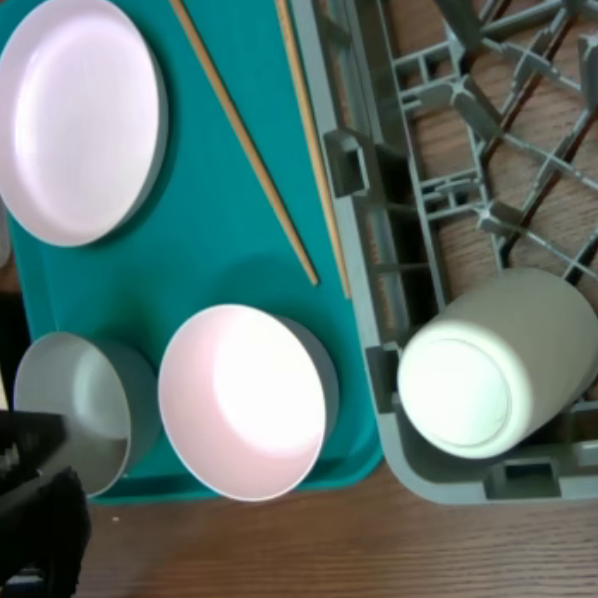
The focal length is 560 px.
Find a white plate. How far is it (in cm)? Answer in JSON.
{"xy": [78, 131], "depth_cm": 43.5}
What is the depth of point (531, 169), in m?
0.30
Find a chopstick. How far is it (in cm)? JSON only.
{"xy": [299, 253], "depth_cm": 35.9}
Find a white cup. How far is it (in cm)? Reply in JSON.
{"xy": [502, 358], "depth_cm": 20.2}
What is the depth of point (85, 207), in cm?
43.5
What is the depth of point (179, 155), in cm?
40.1
